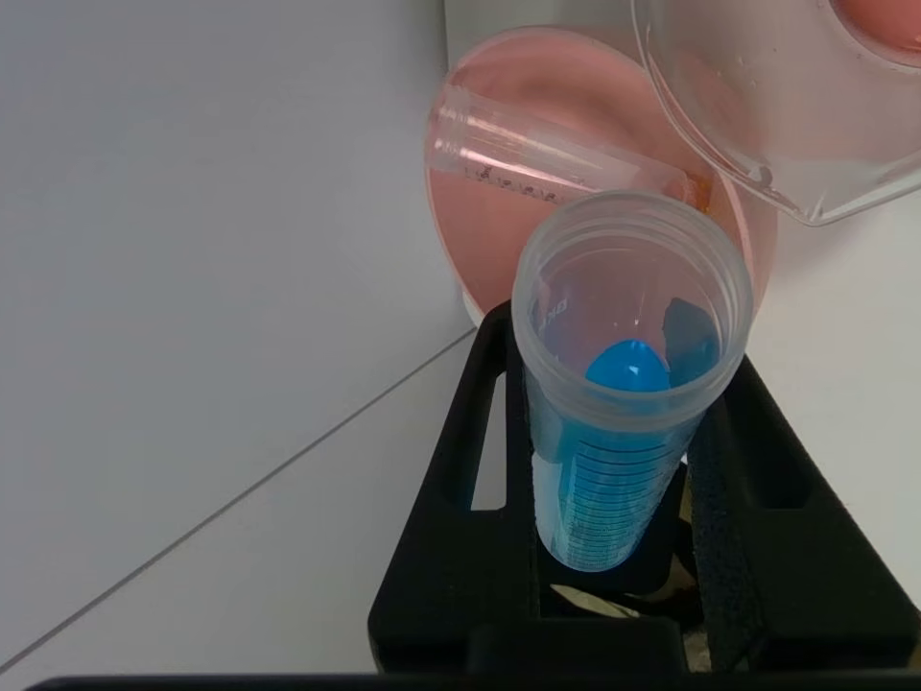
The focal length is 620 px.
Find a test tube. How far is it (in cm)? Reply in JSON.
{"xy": [500, 145], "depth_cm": 22.7}
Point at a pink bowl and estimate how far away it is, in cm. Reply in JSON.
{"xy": [589, 94], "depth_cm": 26.1}
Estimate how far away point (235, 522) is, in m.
0.36
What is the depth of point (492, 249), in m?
0.29
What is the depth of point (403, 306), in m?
0.39
